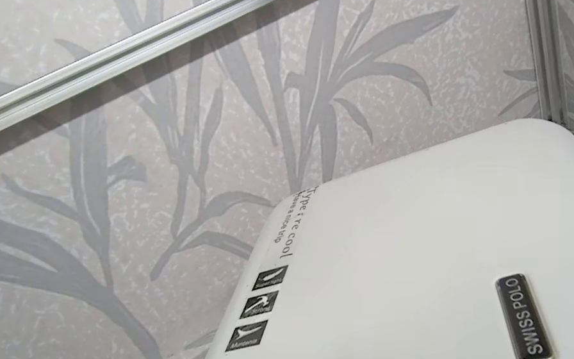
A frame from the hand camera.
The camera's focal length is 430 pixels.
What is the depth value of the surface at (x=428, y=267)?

The distance between the lens and the surface at (x=428, y=267) is 25.3 centimetres.

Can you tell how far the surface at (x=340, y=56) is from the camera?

The surface at (x=340, y=56) is at a depth of 65.3 centimetres.

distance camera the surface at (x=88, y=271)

The distance between the lens and the surface at (x=88, y=271) is 60.0 centimetres.

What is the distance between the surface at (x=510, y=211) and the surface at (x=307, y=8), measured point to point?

From the surface at (x=510, y=211) to the surface at (x=307, y=8) it is 44.6 centimetres.

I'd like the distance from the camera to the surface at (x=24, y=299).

From the viewpoint of this photo, the surface at (x=24, y=299) is 58.1 centimetres away.

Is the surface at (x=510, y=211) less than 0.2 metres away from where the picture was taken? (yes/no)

no

